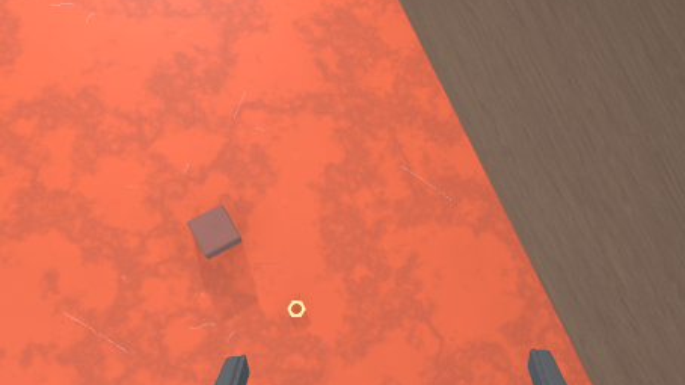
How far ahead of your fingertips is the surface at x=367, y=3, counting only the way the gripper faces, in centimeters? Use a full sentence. Along the tool axis, the surface at x=367, y=3 sits beyond the tool tip by 43.0 centimeters.
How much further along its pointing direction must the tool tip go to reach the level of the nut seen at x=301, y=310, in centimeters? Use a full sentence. The forward offset of the nut seen at x=301, y=310 from the gripper's fingertips along the gripper's pointing direction is 22.6 centimeters.
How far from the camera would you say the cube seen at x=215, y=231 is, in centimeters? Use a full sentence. The z-distance from the camera to the cube seen at x=215, y=231 is 39.4 centimeters.
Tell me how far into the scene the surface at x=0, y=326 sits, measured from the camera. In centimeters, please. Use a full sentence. The camera is separated from the surface at x=0, y=326 by 37.5 centimeters.
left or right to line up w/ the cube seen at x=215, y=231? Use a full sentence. Relative to the gripper, the cube seen at x=215, y=231 is on the left.
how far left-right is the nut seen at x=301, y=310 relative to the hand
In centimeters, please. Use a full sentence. The sideways correction needed to align the end effector with the nut seen at x=301, y=310 is 6.8 centimeters to the left.
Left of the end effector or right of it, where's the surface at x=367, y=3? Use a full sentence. Relative to the end effector, the surface at x=367, y=3 falls on the left.
